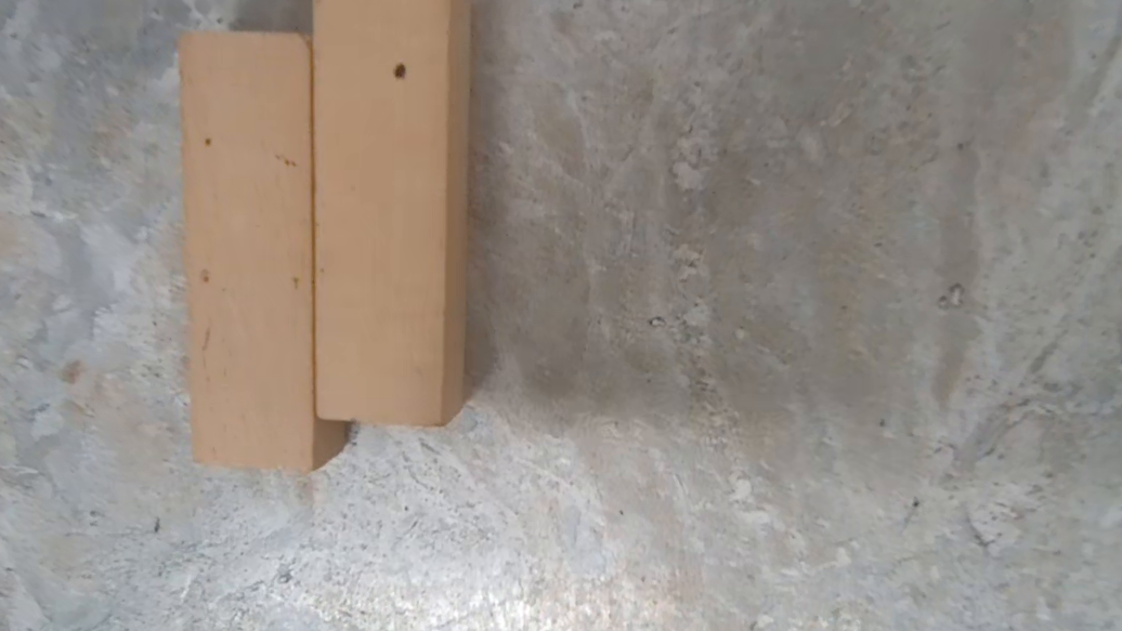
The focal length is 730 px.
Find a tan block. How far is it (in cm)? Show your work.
Location: (258, 423)
Edge pixels: (186, 254), (312, 249)
Size in pixels = sqrt((312 - 186)^2 + (254 - 249)^2) = 126 px
Actual size ≈ 2.4 cm
Distance = focal length * actual size / size in pixels = 730 * 2.4 / 126 = 13.9 cm
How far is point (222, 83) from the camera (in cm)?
13.0
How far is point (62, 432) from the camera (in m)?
0.157
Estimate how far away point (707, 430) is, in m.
0.146
